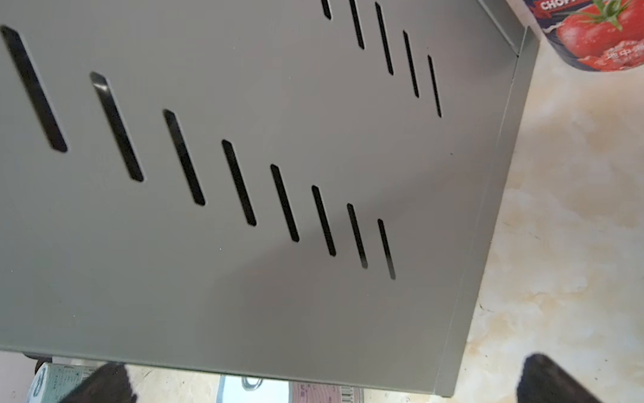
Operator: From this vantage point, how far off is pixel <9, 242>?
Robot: about 4 inches
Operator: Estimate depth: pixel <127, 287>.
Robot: about 5 inches
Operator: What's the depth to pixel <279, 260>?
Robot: about 6 inches
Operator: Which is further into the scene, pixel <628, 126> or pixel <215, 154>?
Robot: pixel <628, 126>
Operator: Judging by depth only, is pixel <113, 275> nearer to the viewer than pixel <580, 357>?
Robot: yes
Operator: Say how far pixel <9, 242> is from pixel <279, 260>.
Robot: about 3 inches
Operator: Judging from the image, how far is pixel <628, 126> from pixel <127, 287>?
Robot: about 9 inches
